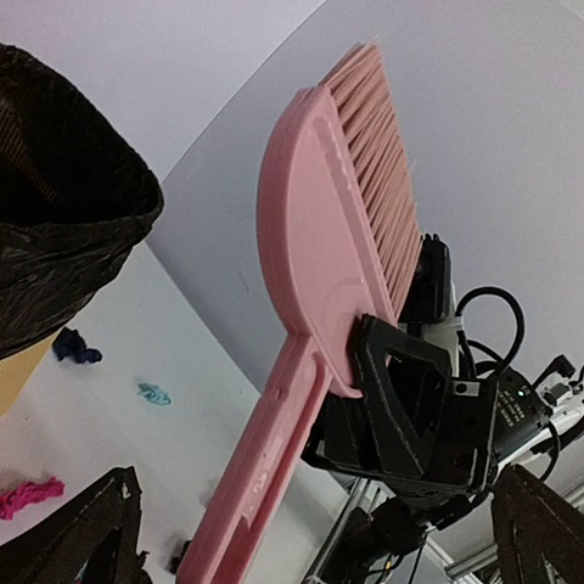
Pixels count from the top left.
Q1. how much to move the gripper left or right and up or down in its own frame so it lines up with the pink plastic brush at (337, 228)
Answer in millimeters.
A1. Right 7 millimeters / up 48 millimeters.

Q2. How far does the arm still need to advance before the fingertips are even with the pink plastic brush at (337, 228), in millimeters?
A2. Approx. 65 millimeters.

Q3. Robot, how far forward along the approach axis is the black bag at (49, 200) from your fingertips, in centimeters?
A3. Approx. 29.6 centimeters.

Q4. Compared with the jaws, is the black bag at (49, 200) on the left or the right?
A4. Left.

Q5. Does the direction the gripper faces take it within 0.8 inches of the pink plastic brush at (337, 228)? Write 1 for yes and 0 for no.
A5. 0

